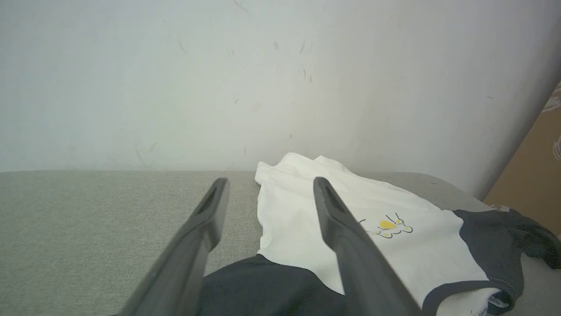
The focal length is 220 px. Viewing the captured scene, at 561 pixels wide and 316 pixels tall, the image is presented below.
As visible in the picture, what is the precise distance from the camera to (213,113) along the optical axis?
521 millimetres

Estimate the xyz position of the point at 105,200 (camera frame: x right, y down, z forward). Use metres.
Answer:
(-0.250, 0.067, 0.309)

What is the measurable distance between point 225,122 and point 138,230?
0.33 m

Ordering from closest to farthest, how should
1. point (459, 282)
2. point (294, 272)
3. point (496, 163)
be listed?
1. point (294, 272)
2. point (459, 282)
3. point (496, 163)

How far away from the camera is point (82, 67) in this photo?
41.8 cm

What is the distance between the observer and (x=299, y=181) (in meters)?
0.39

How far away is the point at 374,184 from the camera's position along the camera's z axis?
0.42 meters

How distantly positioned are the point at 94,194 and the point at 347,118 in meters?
0.58

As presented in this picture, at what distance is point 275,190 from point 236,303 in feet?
0.55

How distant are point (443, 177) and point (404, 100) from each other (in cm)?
41.0

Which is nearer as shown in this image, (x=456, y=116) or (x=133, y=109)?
(x=133, y=109)

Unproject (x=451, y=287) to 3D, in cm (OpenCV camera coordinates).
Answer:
(20.1, 15.5, 24.4)

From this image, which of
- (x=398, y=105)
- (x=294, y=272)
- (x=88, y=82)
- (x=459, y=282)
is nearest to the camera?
(x=294, y=272)

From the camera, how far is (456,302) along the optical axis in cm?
22.7

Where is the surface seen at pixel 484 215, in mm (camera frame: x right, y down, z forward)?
(357, 107, 363)

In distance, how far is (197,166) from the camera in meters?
0.57

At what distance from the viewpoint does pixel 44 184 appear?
33.6cm

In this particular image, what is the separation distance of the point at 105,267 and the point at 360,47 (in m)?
0.62

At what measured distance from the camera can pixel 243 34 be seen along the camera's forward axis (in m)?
0.46

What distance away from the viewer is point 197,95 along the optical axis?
0.49m

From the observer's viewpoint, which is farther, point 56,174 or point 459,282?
point 56,174

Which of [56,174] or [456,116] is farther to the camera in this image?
[456,116]

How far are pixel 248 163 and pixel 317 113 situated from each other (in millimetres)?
232
